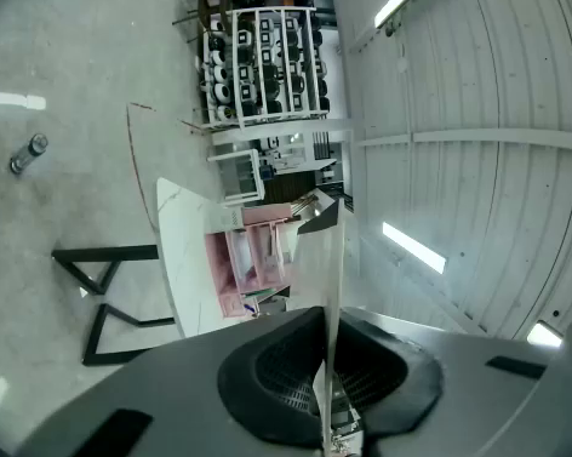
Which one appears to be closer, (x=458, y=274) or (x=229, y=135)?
(x=458, y=274)

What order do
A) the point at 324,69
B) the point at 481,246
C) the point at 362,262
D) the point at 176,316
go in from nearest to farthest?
the point at 176,316, the point at 481,246, the point at 324,69, the point at 362,262

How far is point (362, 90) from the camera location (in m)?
2.667

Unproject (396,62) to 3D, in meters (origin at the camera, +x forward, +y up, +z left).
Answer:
(1.643, 2.319, -1.421)

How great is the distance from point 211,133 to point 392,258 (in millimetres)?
3772

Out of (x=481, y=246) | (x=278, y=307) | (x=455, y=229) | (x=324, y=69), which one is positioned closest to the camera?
(x=481, y=246)

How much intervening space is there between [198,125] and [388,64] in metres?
2.931

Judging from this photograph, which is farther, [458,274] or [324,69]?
[324,69]

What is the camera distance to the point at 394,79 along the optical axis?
1823mm

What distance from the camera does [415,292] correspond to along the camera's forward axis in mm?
2429

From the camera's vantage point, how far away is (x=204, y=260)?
59.6 cm

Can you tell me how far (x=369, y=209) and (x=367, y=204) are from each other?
0.355ft

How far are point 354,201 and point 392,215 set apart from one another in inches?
38.13

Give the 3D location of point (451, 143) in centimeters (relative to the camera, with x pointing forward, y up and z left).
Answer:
(130.0, 89.0, -168.9)

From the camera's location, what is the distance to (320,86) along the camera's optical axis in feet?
8.254

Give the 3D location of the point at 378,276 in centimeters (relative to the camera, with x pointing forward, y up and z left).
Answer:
(366.7, -111.8, -202.4)

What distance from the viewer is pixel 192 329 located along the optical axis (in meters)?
0.430

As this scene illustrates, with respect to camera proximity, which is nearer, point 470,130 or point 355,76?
point 470,130

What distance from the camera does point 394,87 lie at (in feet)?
6.182

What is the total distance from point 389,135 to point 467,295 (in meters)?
2.504

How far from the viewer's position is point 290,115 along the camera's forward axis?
2.571 m

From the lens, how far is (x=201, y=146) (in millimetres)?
2488

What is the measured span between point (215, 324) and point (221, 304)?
0.084 metres
